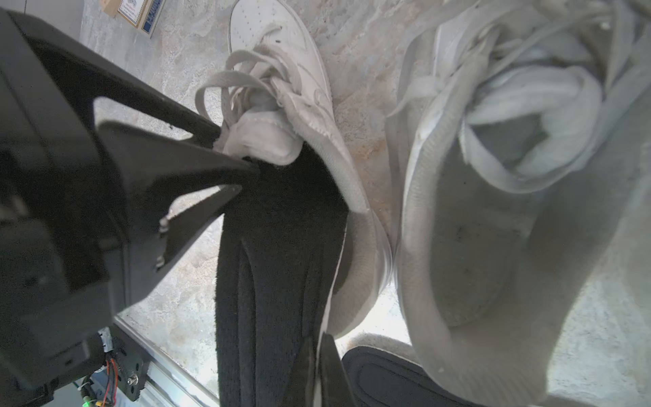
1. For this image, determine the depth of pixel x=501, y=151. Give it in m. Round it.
About 0.10 metres.
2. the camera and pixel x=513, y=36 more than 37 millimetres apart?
Yes.
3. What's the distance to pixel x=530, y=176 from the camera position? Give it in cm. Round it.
About 9 centimetres.
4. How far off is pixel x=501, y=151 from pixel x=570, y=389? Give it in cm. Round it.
About 19 centimetres.
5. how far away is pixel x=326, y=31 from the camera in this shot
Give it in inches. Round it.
About 9 inches.
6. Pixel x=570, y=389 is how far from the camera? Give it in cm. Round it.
About 16 centimetres.
